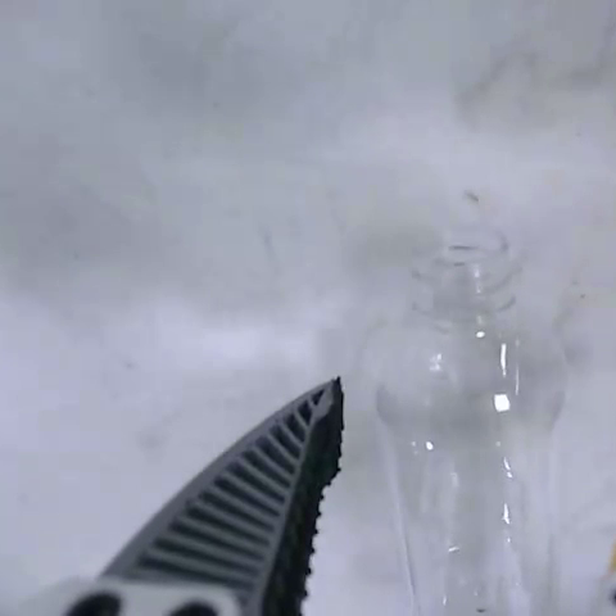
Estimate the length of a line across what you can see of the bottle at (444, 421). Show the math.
True size ≈ 4.8 cm
Endpoints: (379, 421), (553, 421)
Size in the image = 553 − 379 = 174 px
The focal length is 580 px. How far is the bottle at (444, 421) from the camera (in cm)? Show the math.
Distance = focal length × true size ÷ size in the image = 580 × 4.8 ÷ 174 = 16.0 cm
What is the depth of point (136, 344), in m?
0.15
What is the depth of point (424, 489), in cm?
17.0
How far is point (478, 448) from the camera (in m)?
0.16
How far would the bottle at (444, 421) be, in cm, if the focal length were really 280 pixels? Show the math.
Distance = focal length × true size ÷ size in the image = 280 × 4.8 ÷ 174 = 7.7 cm
